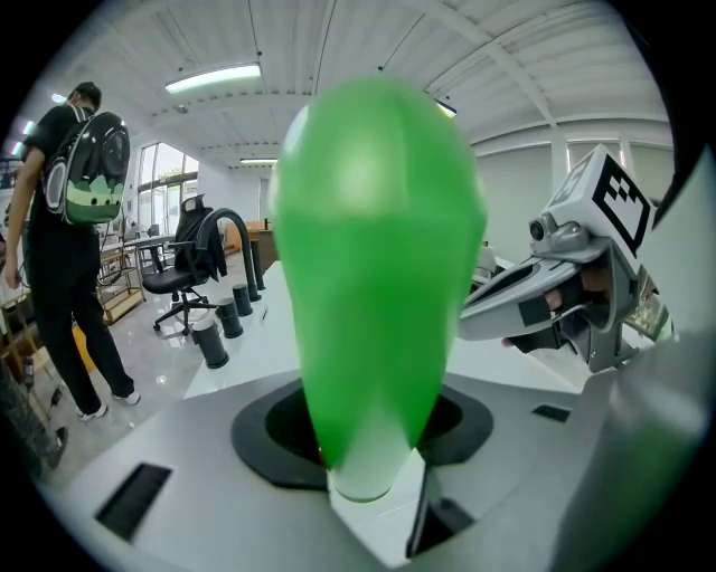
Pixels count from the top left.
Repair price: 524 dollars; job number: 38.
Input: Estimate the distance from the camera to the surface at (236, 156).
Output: 3.24 metres
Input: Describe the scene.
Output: A wide fisheye view shows a bright indoor workspace with a white ceiling and strip lights. A rounded green object fills the middle, with a white table and a device bearing a black-and-white marker to the right. On the left, a person in dark clothes stands near a black office chair.
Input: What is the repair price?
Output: The repair price is 524 dollars.
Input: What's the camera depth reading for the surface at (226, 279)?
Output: 2.24 metres
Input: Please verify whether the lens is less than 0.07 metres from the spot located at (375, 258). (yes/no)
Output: yes
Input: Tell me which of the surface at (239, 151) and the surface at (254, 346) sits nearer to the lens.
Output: the surface at (254, 346)
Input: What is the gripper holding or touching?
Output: It seems to be holding a smooth, rounded green object that narrows to a pale end.
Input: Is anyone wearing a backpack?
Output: Yes, a person on the left.
